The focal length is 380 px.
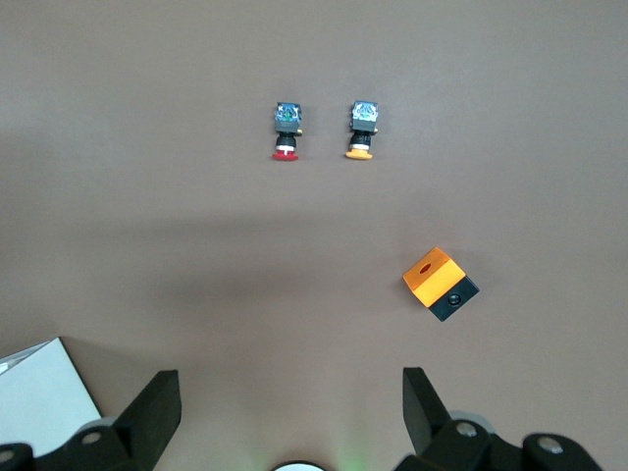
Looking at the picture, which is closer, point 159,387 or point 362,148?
point 159,387

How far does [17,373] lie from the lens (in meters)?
0.542

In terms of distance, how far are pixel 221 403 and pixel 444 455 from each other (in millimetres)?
647

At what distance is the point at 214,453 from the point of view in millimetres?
685

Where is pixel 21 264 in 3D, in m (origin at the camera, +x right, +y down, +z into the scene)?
(-0.483, 0.045, 0.615)

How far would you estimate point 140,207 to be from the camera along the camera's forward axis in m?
0.592

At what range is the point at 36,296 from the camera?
62.6 centimetres

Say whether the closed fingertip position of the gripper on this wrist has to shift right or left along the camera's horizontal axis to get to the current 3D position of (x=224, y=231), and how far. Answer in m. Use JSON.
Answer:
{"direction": "left", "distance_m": 0.134}

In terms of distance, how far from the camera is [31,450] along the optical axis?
0.104 metres

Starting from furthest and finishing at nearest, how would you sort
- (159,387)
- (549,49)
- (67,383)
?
(67,383) > (549,49) > (159,387)

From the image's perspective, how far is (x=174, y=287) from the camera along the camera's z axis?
0.618 meters

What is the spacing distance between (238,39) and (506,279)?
54.6cm

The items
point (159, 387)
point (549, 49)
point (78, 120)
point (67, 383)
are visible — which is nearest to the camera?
point (159, 387)

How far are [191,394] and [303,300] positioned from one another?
26.5cm

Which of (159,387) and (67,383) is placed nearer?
(159,387)

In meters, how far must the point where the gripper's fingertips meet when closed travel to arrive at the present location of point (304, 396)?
0.538

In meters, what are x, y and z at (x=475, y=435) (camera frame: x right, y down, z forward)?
(0.043, 0.053, 0.101)

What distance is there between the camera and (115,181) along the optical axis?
0.584 metres

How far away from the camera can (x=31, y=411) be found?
54.3cm

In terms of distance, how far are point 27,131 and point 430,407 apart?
0.689m

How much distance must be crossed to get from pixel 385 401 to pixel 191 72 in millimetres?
614

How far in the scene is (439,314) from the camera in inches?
21.34

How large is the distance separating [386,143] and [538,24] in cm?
26.3

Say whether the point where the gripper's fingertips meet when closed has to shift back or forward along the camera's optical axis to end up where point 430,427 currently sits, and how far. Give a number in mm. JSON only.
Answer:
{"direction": "back", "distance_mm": 50}

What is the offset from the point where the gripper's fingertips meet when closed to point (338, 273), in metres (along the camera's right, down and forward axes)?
(0.045, -0.002, 0.444)

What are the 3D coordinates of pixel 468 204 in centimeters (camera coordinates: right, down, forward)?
(23.3, -5.0, 58.0)
